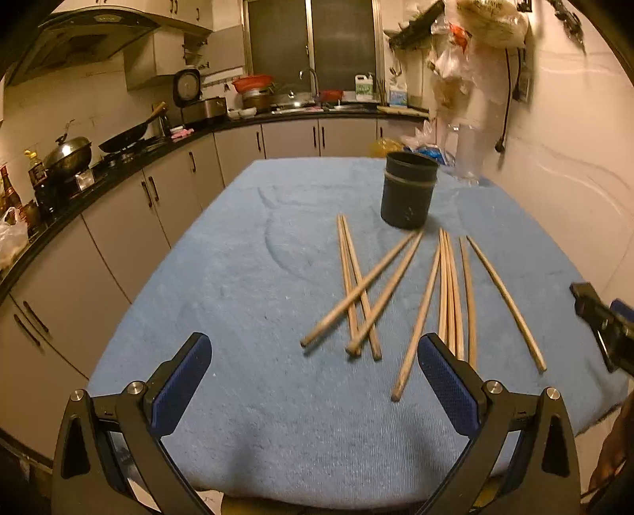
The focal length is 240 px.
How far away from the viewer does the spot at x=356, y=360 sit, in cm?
I'd say 18.3 cm.
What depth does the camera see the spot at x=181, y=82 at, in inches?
Its depth is about 44.8 in.
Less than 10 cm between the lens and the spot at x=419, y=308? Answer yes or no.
No
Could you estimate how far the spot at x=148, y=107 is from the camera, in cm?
Looks like 119.2 cm.
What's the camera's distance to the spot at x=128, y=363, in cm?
The depth is 17.4 cm.
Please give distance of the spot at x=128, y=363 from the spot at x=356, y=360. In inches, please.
It's about 8.5 in.
